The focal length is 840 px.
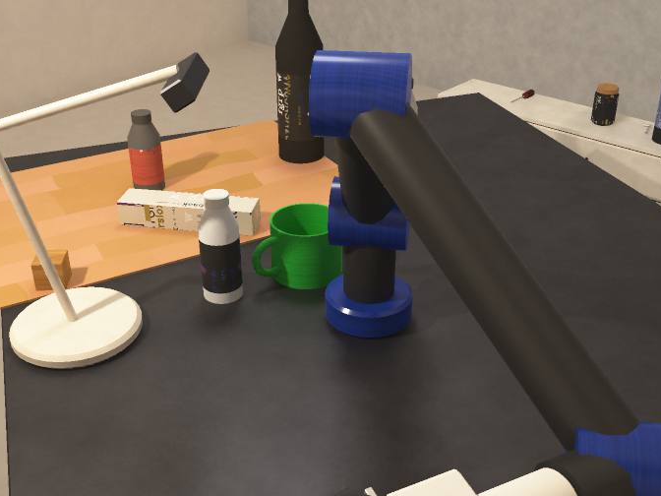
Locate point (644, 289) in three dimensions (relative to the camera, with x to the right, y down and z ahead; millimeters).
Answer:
(388, 52, 1051)

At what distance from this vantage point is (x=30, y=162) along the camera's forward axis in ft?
4.599

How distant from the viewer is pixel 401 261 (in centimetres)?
111.3

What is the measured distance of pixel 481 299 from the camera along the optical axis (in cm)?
68.4

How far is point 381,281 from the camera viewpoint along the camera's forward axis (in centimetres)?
94.8

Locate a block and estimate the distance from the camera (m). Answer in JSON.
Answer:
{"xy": [60, 266], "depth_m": 1.030}

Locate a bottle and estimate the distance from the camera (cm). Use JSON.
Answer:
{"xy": [146, 153], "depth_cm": 125.4}

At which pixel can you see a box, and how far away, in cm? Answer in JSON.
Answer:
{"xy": [181, 210], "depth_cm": 116.7}

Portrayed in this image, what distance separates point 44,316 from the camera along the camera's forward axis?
969mm

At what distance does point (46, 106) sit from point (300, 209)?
37.0 centimetres

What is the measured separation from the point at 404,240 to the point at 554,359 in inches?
11.03

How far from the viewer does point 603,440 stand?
0.636 m

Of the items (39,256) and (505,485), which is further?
(39,256)

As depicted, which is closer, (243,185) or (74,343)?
(74,343)

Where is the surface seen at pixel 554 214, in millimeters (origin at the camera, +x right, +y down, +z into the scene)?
(325, -49, 1230)

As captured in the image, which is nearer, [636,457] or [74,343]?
[636,457]

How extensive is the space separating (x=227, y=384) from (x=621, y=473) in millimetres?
419

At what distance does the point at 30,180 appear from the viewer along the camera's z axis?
4.373 feet

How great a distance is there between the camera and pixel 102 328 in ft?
3.109

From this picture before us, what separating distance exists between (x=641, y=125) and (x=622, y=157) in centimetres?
16.7
